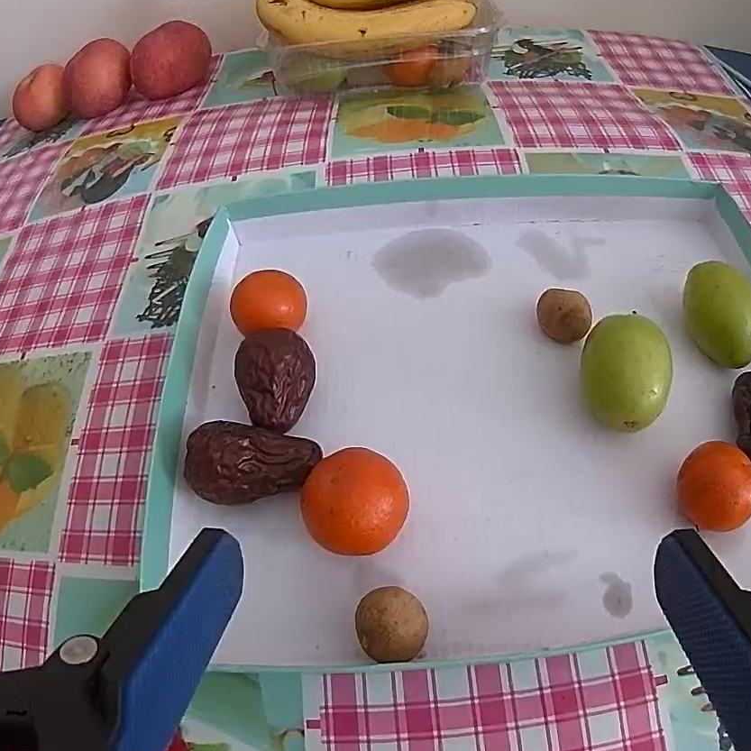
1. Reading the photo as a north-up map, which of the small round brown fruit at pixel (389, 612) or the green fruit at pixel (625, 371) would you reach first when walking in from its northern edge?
the green fruit
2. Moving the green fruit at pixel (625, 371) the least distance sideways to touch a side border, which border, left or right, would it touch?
right
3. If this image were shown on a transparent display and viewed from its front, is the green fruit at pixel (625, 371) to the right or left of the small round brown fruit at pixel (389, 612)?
right
